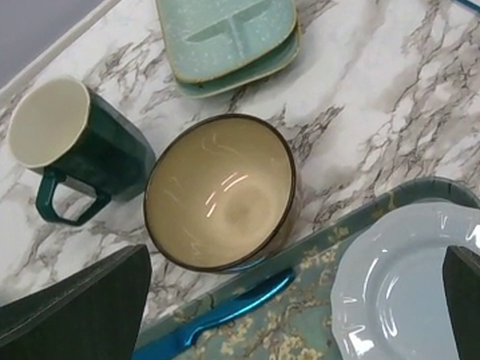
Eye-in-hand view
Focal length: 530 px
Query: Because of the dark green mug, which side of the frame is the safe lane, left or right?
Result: right
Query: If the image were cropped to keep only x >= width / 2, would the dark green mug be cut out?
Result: yes
